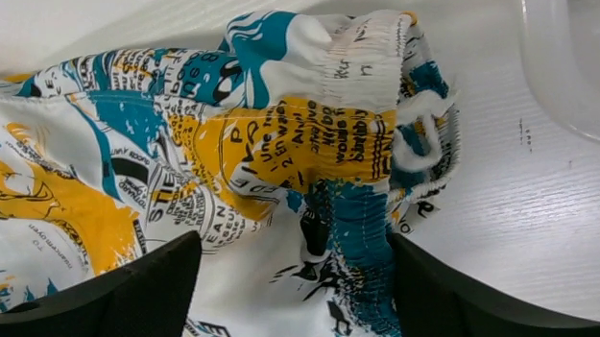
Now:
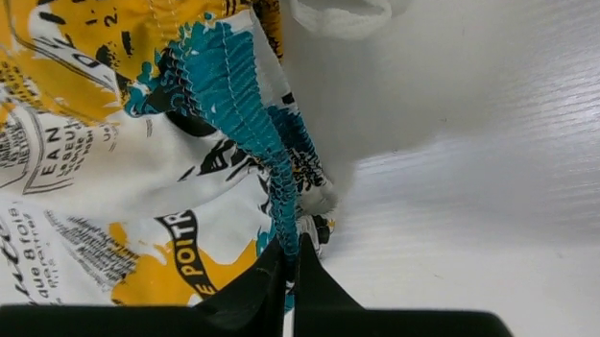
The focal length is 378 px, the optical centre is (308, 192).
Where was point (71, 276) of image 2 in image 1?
hidden
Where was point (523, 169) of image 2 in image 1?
[486, 271]
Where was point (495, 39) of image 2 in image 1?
[472, 206]
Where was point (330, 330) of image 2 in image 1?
on the gripper
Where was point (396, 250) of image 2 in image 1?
hidden
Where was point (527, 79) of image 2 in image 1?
[487, 225]
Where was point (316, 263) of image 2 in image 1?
on the gripper
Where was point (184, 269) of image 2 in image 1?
hidden
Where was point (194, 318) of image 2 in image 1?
on the gripper
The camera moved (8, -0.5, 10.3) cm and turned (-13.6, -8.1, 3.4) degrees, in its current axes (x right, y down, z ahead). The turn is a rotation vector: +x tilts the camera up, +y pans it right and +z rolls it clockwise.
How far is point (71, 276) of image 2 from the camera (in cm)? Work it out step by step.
Same point in image 1: hidden, so can't triangulate
Estimated depth ≈ 21.5 cm
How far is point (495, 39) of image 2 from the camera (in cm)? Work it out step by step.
Same point in image 1: (472, 206)
Lens distortion: small
Without the rotation = (472, 206) rotated by (13.6, 8.1, -3.4) degrees = (543, 100)
Shift in y = 100 - 39 = 61 px
Pixels from centre = 100 - 192 = -92 px
Depth = (focal length × move down - pixels from centre × move ahead) / shift = (378 × (-0.5) - (-92) × 10.3) / 61 = (-189 - (-947.6)) / 61 = 758.6 / 61 = 12.4 cm
